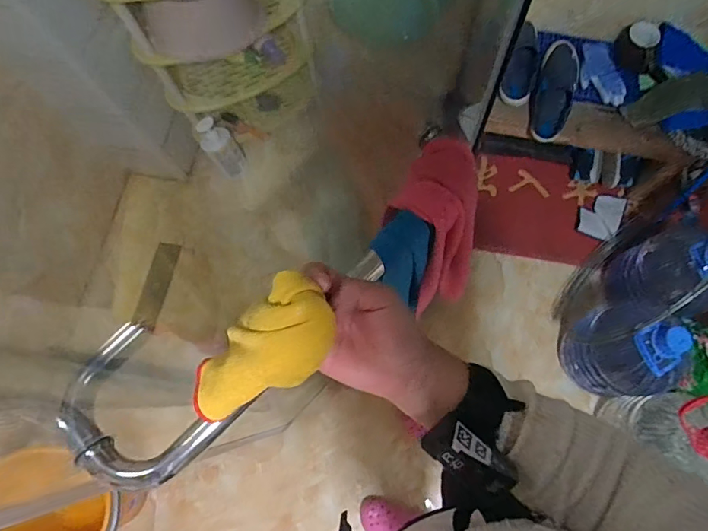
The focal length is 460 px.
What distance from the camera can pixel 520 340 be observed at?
1.41 metres

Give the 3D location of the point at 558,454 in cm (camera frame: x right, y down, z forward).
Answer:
(15.4, 14.2, 33.0)

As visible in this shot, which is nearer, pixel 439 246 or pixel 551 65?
pixel 439 246

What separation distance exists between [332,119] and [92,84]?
0.70 m

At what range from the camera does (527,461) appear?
0.34 meters

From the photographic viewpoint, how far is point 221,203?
1.62 meters

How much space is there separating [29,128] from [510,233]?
1.47 meters

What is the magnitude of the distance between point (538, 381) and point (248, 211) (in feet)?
3.65

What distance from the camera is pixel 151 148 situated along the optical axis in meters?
1.48

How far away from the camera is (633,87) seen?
121.4 centimetres

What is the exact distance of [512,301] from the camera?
1459 millimetres

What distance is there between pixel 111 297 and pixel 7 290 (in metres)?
0.31

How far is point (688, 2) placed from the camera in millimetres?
1031

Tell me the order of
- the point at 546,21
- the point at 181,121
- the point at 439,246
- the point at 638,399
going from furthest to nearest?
the point at 181,121, the point at 546,21, the point at 638,399, the point at 439,246

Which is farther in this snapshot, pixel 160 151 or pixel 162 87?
pixel 160 151

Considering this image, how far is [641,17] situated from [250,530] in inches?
68.67

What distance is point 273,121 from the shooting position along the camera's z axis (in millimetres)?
1591

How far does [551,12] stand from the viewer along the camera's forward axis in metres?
1.29

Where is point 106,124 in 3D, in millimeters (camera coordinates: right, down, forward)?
(-676, -389, 1321)

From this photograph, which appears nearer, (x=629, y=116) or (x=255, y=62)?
(x=629, y=116)

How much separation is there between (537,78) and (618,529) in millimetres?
1185

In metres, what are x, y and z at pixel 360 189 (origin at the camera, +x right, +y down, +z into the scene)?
(0.028, -0.265, 1.599)

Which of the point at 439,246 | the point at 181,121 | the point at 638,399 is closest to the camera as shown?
the point at 439,246
